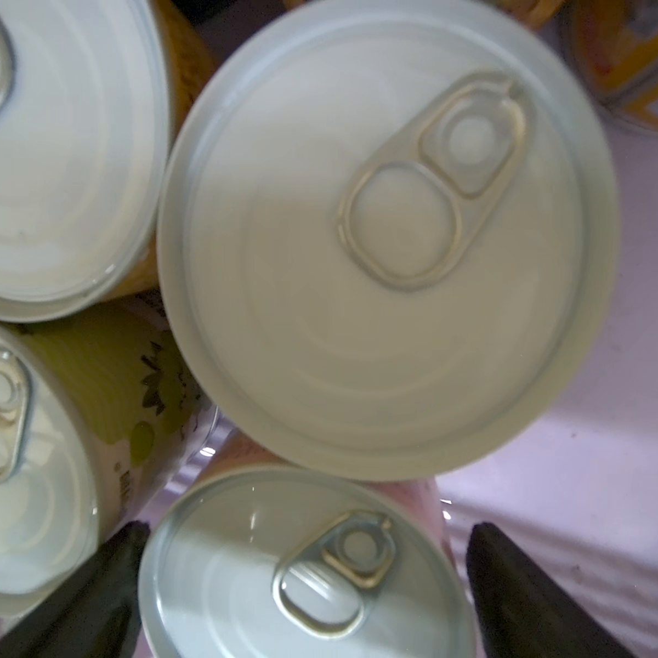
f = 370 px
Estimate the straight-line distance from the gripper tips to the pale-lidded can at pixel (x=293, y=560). approximately 1.3 centimetres
